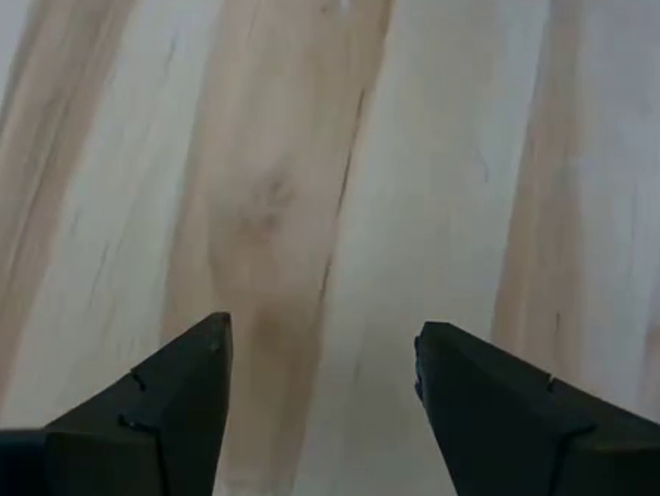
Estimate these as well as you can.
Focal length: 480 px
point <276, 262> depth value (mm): 120
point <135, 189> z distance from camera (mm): 113
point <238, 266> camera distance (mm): 118
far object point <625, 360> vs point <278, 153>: point <625, 360>
